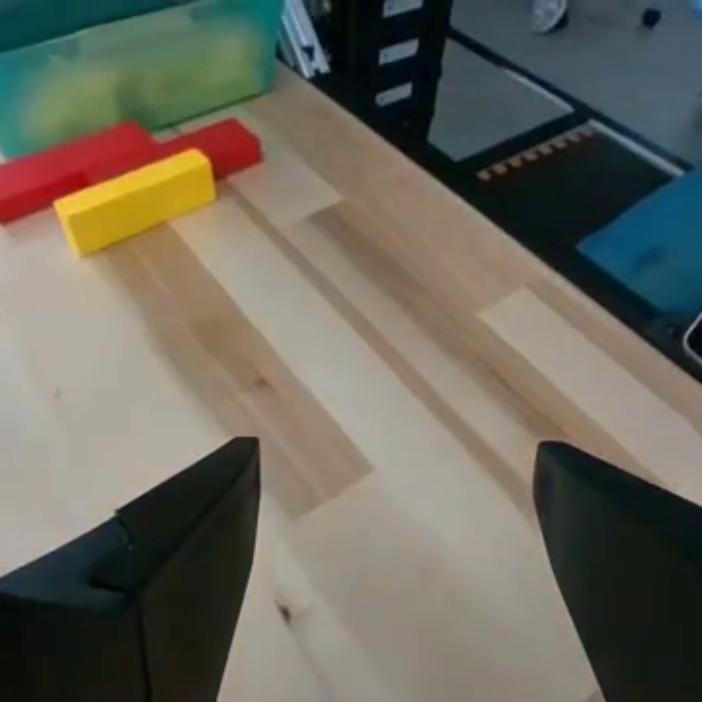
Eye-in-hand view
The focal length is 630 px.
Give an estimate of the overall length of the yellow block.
7.5 centimetres
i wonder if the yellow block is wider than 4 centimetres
nope
